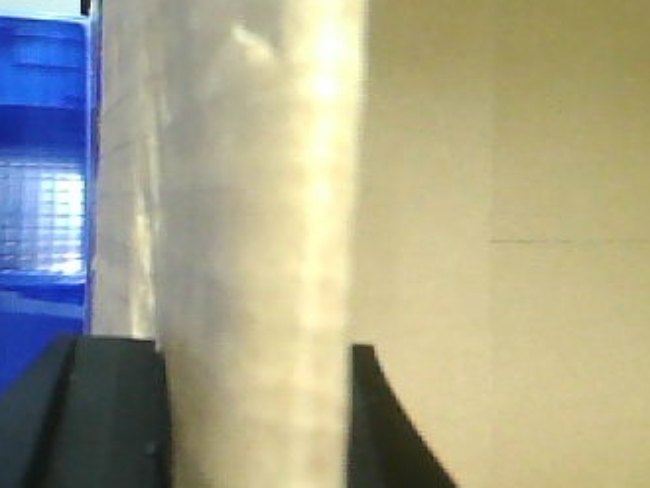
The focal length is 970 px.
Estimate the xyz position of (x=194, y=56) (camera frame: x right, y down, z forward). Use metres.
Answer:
(-0.015, -0.021, 0.108)

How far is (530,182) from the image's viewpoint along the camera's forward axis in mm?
359

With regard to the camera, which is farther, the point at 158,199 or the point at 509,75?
the point at 509,75

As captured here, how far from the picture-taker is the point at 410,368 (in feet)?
1.113

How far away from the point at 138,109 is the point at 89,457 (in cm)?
7.4

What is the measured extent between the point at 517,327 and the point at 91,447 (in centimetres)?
27.1

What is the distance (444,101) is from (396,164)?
0.029 m

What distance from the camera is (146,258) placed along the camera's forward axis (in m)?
0.138

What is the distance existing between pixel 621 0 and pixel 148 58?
0.881 feet

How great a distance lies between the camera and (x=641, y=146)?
1.212 ft

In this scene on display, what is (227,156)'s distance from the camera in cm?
9.1

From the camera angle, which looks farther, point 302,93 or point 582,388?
point 582,388

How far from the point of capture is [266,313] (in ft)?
0.267

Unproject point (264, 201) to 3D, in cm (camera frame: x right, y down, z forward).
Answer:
(-0.5, -0.4, 8.1)

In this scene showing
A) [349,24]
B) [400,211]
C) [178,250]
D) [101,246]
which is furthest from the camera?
[400,211]

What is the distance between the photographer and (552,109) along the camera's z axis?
1.183 feet

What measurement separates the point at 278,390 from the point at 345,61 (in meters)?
0.027

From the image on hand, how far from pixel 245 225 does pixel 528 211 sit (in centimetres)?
28.4

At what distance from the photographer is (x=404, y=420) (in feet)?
0.342

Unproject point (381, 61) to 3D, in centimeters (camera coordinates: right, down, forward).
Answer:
(1.9, -6.3, 34.1)

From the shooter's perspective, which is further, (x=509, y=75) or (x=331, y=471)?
(x=509, y=75)

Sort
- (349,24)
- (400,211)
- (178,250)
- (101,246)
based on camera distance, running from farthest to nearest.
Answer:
(400,211), (101,246), (178,250), (349,24)

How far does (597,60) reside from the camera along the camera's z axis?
0.365 metres
